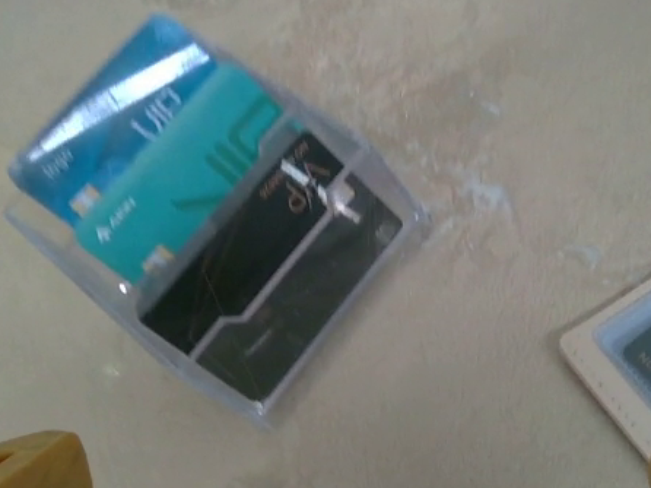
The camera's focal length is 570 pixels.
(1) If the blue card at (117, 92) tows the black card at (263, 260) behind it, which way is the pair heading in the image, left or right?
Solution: left
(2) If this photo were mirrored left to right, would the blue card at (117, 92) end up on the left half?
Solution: no
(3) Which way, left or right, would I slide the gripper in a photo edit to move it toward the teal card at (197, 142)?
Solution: left
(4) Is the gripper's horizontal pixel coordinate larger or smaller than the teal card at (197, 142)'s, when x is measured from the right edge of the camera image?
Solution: smaller
